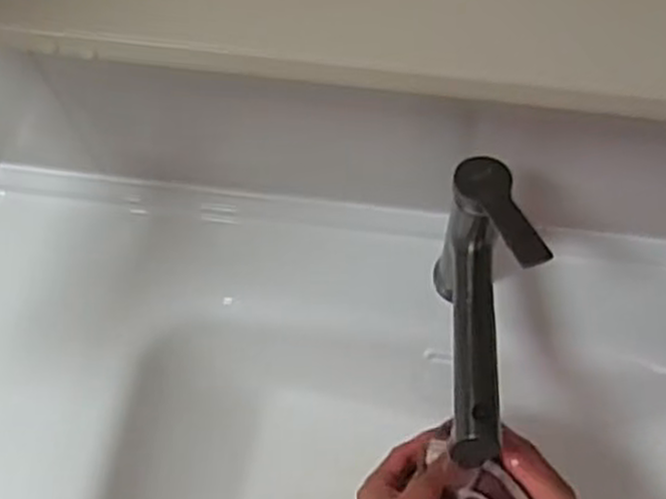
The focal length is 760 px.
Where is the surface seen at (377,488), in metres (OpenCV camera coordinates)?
(0.032, 0.174, 0.554)

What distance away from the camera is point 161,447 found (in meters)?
0.693

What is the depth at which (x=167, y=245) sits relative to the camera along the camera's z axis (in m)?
0.767

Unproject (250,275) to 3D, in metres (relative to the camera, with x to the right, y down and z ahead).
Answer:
(-0.084, 0.026, 0.779)

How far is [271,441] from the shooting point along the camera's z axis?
2.478 ft

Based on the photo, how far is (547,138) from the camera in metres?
0.651

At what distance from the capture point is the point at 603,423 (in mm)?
715

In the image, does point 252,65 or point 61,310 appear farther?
point 61,310

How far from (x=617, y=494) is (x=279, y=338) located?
1.178ft

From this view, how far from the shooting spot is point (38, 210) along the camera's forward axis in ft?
2.391

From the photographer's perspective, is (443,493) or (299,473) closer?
(443,493)

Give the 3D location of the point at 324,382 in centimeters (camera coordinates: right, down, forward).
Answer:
(-0.9, 13.5, 77.6)

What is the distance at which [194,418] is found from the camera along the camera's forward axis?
2.391 ft

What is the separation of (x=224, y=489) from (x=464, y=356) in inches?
12.51

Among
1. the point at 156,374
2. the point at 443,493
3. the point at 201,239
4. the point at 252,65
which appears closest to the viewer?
the point at 252,65

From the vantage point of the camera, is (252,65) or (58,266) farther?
(58,266)

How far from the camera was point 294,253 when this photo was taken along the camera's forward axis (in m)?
0.782

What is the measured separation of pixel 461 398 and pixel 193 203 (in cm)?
37.8

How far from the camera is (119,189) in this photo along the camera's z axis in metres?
0.755

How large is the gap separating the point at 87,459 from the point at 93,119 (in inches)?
12.69

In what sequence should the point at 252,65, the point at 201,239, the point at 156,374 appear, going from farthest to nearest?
the point at 201,239
the point at 156,374
the point at 252,65

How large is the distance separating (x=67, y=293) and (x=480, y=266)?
396 mm

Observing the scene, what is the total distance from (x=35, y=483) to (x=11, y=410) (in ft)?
0.238
